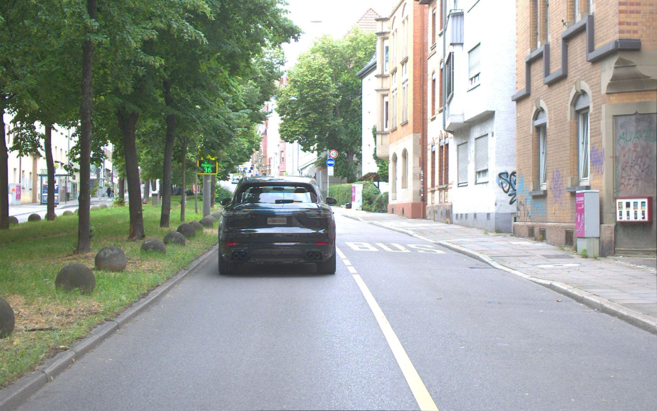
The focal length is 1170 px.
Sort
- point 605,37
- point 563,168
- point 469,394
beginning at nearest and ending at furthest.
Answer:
point 469,394, point 605,37, point 563,168

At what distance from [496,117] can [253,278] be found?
20.5m

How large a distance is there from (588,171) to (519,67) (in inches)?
400

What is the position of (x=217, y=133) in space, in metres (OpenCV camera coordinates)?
(-3.95, -2.44, 42.58)

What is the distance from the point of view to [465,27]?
40972 millimetres

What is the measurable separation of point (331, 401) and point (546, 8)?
24.9m

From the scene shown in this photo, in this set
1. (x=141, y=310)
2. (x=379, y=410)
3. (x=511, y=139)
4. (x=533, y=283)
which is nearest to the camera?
(x=379, y=410)

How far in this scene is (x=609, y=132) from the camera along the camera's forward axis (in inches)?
971

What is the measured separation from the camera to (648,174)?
23.7m

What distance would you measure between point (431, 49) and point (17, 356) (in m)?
48.8

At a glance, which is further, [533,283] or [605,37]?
[605,37]

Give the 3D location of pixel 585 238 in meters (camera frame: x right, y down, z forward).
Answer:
(5.83, 0.82, 26.39)

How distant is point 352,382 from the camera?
906 cm

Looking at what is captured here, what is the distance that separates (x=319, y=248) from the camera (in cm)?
1857

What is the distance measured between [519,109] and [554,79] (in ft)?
22.7

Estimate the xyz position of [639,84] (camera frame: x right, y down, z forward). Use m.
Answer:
(6.32, -2.35, 23.67)

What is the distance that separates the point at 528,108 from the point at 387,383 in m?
25.1

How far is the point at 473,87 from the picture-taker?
41011 mm

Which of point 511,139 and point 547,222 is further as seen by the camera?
point 511,139

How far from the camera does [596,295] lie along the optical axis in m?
16.3

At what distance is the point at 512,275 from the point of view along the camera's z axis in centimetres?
2135

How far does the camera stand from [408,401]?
8.29m

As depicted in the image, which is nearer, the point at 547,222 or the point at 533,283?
the point at 533,283
